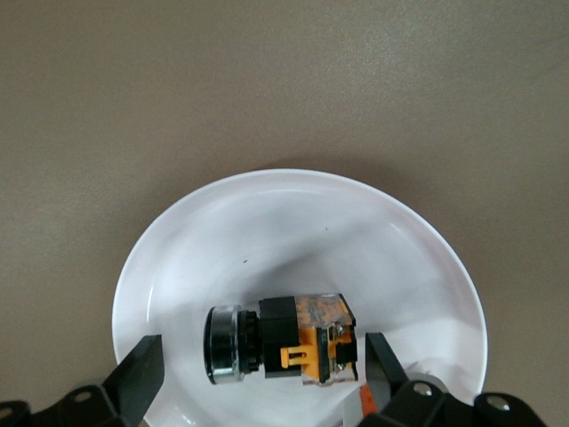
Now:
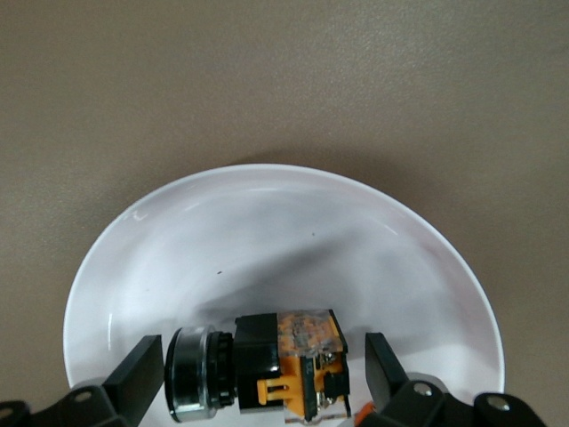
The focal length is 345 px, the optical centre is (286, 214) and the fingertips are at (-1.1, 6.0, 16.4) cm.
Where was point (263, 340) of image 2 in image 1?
[284, 316]
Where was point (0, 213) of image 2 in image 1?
[57, 208]
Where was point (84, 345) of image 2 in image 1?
[128, 323]
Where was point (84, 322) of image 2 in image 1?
[128, 303]
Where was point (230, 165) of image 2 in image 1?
[257, 169]
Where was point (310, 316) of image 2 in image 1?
[323, 299]
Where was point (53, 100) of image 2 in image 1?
[106, 113]
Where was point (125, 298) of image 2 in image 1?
[163, 283]
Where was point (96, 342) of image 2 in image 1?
[137, 320]
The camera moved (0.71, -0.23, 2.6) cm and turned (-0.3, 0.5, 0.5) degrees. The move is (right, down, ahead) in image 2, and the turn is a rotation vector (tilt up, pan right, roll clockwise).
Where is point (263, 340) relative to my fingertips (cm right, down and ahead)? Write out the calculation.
Same point in image 1: (284, 316)
Lens distortion: small
With the camera's turn undone = (284, 316) rotated by (0.3, -0.5, -0.5) degrees = (282, 314)
Disparity in y = 314 - 340 = -26 px
Pixels from centre = 314 - 214 = 100 px
Depth = (focal length * move down - pixels from centre * move ahead) / disparity = (345 * (-0.23) - 100 * 2.6) / (-26) = (-79.35 - 260) / (-26) = -339.35 / (-26) = 13.1 cm
Right of the camera = (x - centre x) * depth / focal length = (263 - 286) * 13.1 / 345 = -0.9 cm
Down from the camera = (y - centre y) * depth / focal length = (340 - 214) * 13.1 / 345 = 4.8 cm
From the fingertips = (right, down, depth) - fingertips = (-0.9, 4.8, 13.1) - (-1.1, 6.0, 16.4) = (0.2, -1.2, -3.3) cm
Between the fingers? maybe
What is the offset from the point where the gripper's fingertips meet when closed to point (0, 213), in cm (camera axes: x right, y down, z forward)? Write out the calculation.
Same point in image 1: (57, 208)
Lens distortion: small
With the camera's turn undone = (57, 208) rotated by (0.3, -0.5, -0.5) degrees = (53, 208)
Disparity in x = 53 - 0 = 53 px
Pixels from centre = 53 - 286 = -233 px
Depth = (focal length * move right - pixels from centre * move ahead) / disparity = (345 * 0.71 - (-233) * 2.6) / 53 = (244.95 - (-605.8)) / 53 = 850.75 / 53 = 16.1 cm
Right of the camera ~ -13.5 cm
Down from the camera ~ -0.1 cm
From the fingertips = (right, down, depth) - fingertips = (-13.5, -0.1, 16.1) - (-1.1, 6.0, 16.4) = (-12.4, -6.1, -0.3) cm
Between the fingers? no
